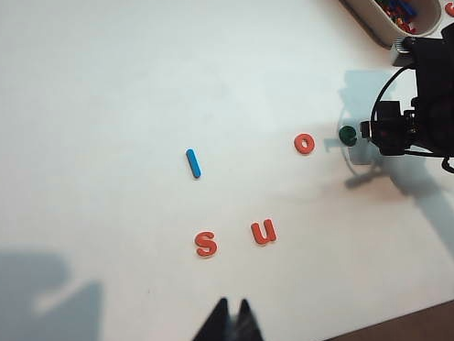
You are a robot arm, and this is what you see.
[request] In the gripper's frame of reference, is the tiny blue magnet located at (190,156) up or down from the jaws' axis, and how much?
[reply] 14.0 cm down
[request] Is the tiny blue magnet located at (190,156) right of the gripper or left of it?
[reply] left
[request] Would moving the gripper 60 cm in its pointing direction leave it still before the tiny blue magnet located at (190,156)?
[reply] nope
